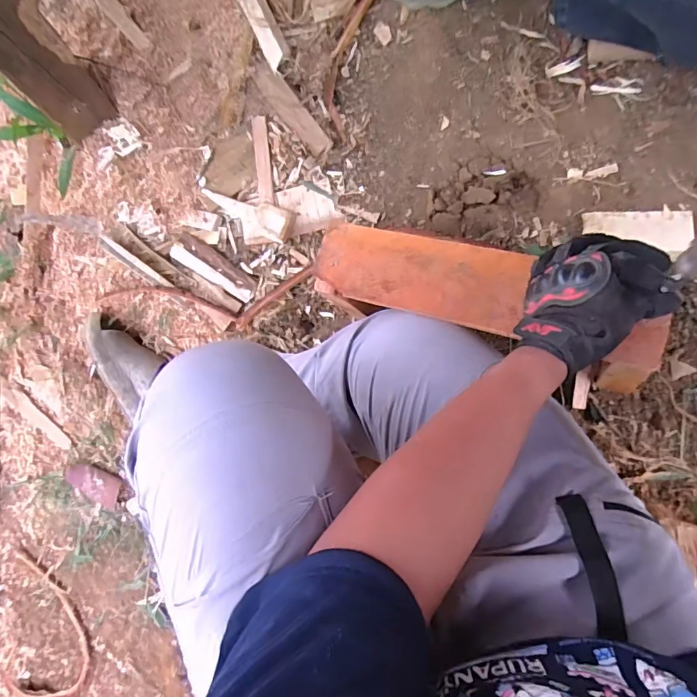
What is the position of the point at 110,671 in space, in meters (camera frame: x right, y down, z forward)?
(-0.434, 0.588, 0.835)

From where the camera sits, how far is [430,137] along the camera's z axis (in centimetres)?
70.4

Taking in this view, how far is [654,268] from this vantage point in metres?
0.429

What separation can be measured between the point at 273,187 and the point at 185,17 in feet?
0.967

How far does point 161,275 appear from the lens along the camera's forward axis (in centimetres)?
78.5

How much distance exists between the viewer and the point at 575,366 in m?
0.400

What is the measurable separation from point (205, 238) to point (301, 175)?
196 millimetres

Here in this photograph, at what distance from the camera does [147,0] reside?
28.36 inches

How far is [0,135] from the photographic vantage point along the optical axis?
2.812ft

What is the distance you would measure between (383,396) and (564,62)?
0.539m

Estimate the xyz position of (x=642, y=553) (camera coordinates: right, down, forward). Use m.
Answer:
(0.248, 0.173, 0.387)

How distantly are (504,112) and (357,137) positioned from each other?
0.748 ft

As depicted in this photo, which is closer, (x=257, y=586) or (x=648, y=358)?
(x=257, y=586)

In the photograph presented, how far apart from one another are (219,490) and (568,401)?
1.552ft

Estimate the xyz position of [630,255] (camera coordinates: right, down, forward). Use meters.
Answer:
(0.259, -0.085, 0.422)

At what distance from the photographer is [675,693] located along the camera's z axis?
0.272 m

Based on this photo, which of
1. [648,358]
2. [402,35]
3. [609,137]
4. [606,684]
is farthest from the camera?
[402,35]

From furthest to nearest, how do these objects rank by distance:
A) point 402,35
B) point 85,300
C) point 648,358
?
point 85,300, point 402,35, point 648,358

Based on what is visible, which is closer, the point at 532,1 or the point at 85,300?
the point at 532,1

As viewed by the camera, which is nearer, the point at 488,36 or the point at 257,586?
the point at 257,586

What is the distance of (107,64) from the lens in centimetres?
71.3

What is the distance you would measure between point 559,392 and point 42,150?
96.0 cm

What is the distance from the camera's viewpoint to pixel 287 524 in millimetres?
323
